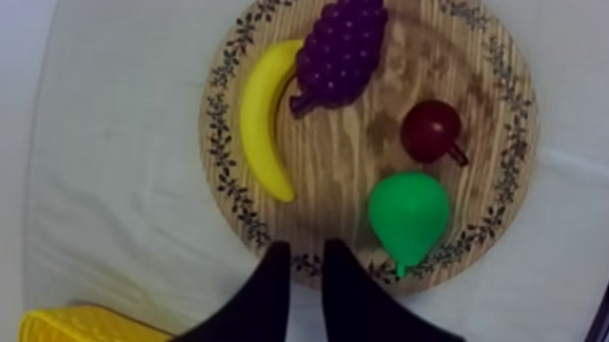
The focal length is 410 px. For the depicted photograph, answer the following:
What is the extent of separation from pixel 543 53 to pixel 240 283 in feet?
1.29

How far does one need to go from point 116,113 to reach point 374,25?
31.0cm

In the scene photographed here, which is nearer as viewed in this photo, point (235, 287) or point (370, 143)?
point (370, 143)

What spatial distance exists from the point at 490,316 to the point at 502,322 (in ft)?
0.05

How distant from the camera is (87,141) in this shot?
18.00 inches

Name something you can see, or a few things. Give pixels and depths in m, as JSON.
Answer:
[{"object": "basket", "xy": [83, 340], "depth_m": 0.351}, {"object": "pear", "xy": [409, 214], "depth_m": 0.332}]

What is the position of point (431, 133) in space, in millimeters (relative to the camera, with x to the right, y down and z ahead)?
(109, -32, 337)

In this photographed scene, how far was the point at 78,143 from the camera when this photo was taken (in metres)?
0.46

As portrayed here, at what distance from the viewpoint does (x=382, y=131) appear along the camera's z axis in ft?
1.25

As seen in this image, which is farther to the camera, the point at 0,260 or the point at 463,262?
the point at 0,260

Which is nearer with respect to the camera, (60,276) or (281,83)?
(281,83)

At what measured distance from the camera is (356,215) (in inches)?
15.49

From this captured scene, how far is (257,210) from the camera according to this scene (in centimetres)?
40.7

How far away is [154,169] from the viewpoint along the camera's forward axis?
1.442ft

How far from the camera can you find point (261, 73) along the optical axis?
1.219ft

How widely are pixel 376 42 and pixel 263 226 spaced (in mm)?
208

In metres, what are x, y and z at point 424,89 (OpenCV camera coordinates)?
(0.113, -0.078, 0.371)

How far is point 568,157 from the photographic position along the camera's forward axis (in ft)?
1.11
